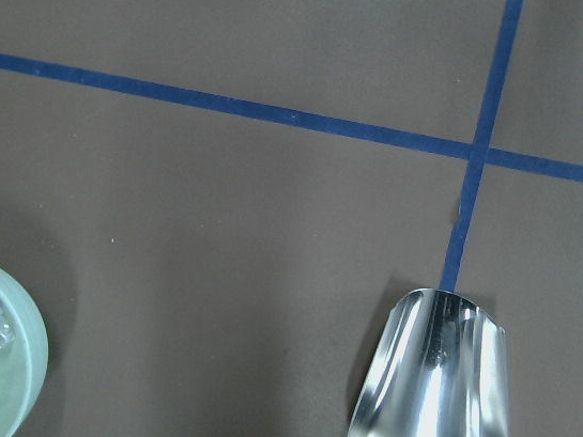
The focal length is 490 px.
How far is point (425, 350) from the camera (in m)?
0.30
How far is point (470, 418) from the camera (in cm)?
30.2
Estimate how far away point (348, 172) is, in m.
0.32
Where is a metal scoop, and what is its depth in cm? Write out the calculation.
Location: (431, 396)
Edge pixels: (362, 390), (507, 390)
Apparent size = 507 − 362 = 145 px
Actual size ≈ 9.1 cm
Distance from the camera = focal length × actual size ÷ apparent size = 490 × 9.1 ÷ 145 = 30.8 cm
